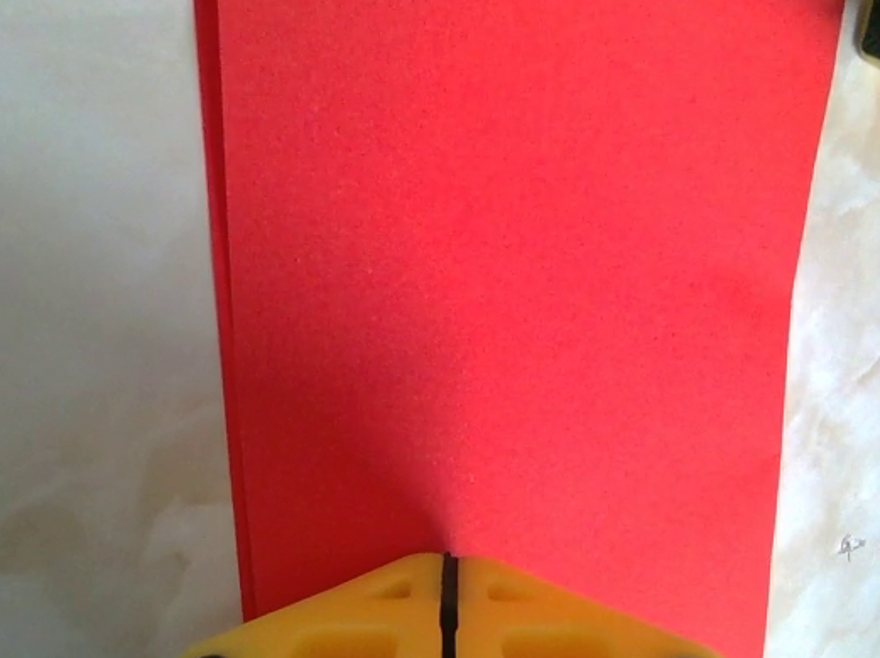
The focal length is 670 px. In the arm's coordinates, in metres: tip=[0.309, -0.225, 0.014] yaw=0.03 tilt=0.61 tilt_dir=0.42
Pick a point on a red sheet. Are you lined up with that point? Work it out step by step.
Red sheet: pixel (510, 164)
Going straight down, the gripper lands at: (443, 584)
Offset right in the image: about 0.009 m
Offset up in the image: about 0.058 m
Image right, in the arm's axes = (cos(yaw), sin(yaw)) = (cos(0.03), sin(0.03)) = (1.000, 0.030)
Image up, in the arm's axes = (-sin(yaw), cos(yaw)) = (-0.030, 1.000)
Move = offset right * image right + offset up * image up = 0.009 * (1.000, 0.030) + 0.058 * (-0.030, 1.000) = (0.007, 0.058) m
Target = tip + move = (0.309, -0.225) + (0.007, 0.058) = (0.316, -0.167) m
Distance to move = sqrt(0.007^2 + 0.058^2) = 0.058 m
Lined up (within 0.02 m)? 0.058 >= 0.02, so no
